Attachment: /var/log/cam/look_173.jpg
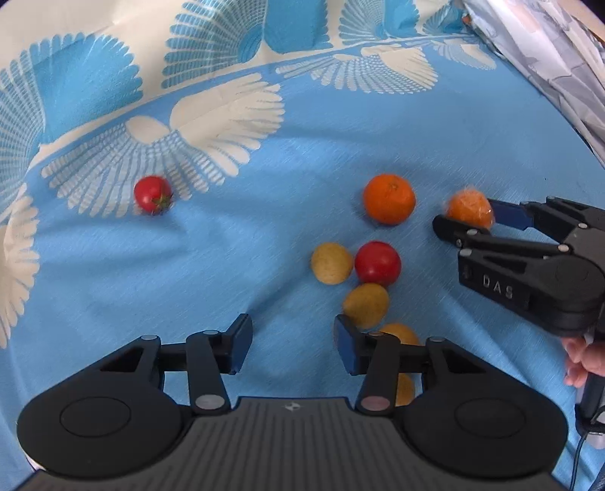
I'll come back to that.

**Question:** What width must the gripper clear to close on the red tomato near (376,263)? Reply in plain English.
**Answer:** The red tomato near (376,263) is approximately 3.1 cm in width.

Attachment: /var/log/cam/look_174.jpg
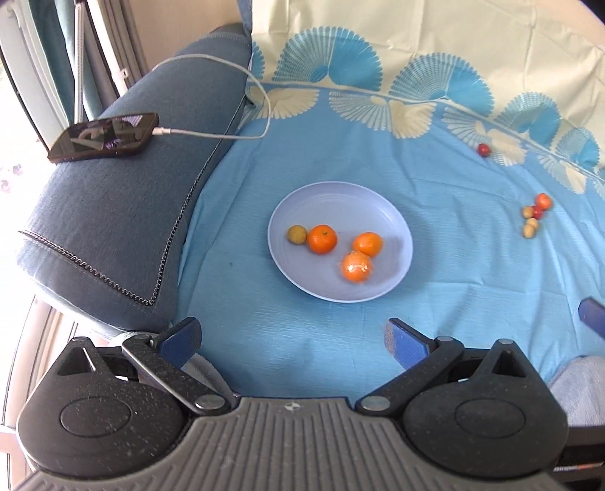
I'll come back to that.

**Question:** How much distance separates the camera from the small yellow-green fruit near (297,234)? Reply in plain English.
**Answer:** Looking through the camera, the small yellow-green fruit near (297,234) is about 37.4 cm away.

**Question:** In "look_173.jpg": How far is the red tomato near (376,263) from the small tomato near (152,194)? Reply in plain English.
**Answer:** distance from the red tomato near (376,263) to the small tomato near (152,194) is roughly 16.8 cm

